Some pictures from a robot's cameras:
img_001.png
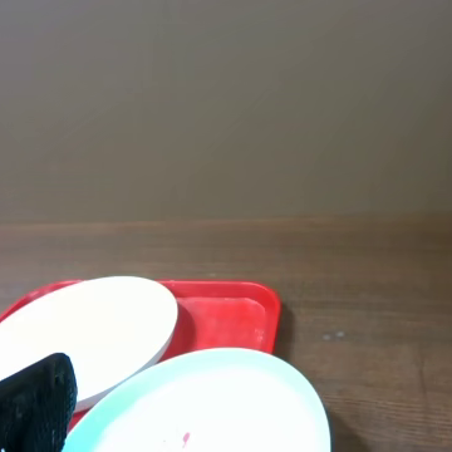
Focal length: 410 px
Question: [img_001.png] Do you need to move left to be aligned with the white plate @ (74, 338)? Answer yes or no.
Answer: Yes

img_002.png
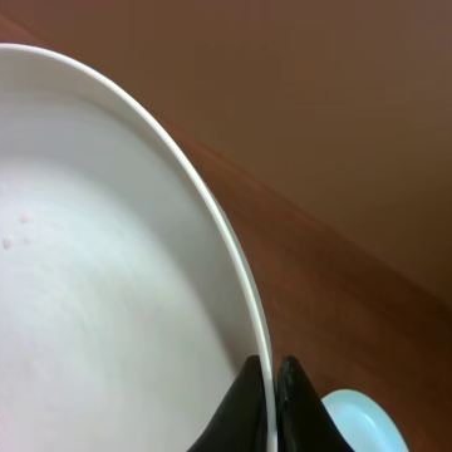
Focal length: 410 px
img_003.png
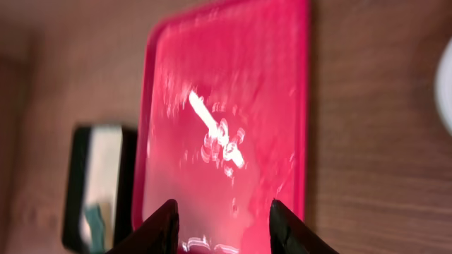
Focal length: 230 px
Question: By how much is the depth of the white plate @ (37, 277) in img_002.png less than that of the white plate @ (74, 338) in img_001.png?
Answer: 26.1 cm

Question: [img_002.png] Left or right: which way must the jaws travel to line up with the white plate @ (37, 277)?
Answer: Left

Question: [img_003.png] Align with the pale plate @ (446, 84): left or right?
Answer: Right

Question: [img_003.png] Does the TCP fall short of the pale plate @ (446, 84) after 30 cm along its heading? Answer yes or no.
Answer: No

